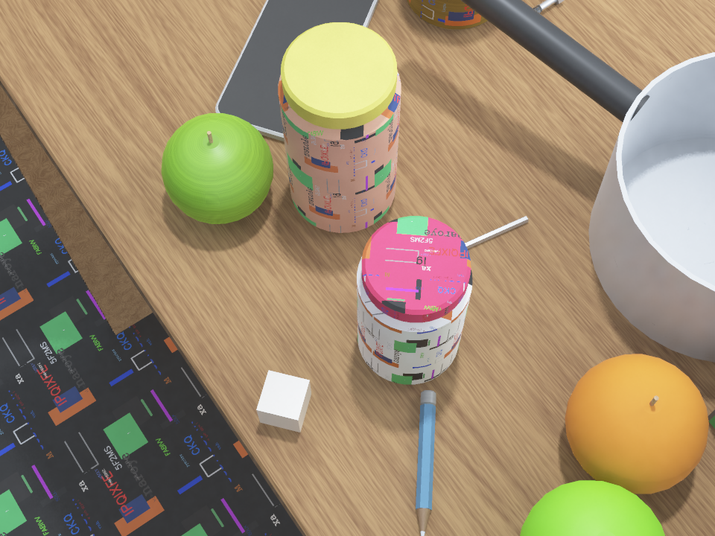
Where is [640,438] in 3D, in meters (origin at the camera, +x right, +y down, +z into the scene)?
(0.151, 0.091, 0.566)

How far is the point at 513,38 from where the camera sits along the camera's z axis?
64.4 cm

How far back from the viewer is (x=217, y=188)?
648 millimetres

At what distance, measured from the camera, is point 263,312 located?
0.673 meters

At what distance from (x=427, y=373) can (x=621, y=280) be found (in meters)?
0.132

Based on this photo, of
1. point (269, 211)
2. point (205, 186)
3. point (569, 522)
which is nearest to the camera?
point (569, 522)

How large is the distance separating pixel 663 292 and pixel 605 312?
0.216ft

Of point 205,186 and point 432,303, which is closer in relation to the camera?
point 432,303

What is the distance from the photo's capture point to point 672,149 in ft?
2.357

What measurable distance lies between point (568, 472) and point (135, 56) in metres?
0.415

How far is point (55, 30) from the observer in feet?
2.518

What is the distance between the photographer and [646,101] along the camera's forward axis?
62.8 cm

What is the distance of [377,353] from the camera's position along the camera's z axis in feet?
2.021

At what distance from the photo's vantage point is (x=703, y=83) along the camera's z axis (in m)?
0.664

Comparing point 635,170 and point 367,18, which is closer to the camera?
point 635,170

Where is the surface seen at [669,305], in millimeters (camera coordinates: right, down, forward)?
(182, 22, 616)

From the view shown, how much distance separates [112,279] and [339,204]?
0.873 metres
